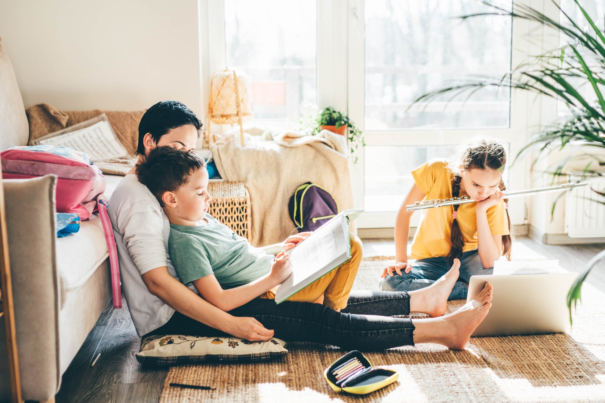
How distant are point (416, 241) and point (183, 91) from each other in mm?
1565

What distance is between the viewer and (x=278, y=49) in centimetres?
296

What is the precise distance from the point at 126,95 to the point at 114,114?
0.23 meters

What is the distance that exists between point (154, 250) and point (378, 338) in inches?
27.1

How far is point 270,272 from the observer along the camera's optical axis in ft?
4.83

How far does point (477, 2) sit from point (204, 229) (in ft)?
8.00

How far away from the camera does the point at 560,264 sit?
2488 millimetres

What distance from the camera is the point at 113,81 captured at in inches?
108

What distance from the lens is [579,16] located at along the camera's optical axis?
290 cm

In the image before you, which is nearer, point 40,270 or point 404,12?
point 40,270

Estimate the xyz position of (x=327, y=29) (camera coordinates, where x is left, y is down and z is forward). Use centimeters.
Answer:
(-15, -101, 294)

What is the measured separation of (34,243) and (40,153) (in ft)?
1.06

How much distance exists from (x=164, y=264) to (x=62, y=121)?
1486 mm

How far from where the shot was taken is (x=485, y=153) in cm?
175

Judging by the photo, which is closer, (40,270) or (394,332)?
(40,270)

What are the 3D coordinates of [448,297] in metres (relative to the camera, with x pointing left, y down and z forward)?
(-0.57, 0.38, 1.97)

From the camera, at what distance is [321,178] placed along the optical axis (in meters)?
2.56

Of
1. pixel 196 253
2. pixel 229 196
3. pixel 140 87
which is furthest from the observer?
pixel 140 87

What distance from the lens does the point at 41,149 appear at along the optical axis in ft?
4.37

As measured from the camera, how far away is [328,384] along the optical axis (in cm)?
134

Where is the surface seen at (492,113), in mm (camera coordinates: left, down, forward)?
(-1157, -540, 3061)

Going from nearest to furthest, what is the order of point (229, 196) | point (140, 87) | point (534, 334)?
point (534, 334)
point (229, 196)
point (140, 87)
